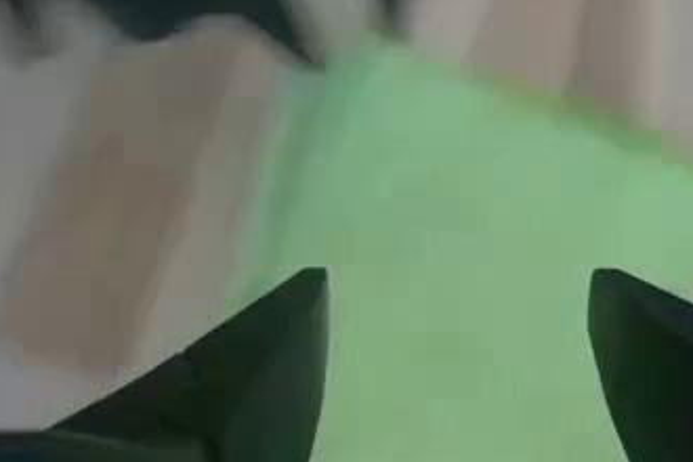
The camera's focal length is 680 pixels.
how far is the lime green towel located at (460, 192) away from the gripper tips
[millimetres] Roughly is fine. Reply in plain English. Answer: The straight-line distance between the gripper tips and the lime green towel located at (460, 192) is 153 mm.
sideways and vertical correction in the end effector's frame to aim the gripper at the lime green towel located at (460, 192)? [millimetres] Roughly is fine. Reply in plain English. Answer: In gripper coordinates, pointing the fingers straight at the lime green towel located at (460, 192) calls for a shift of 14 mm to the right and 41 mm down.
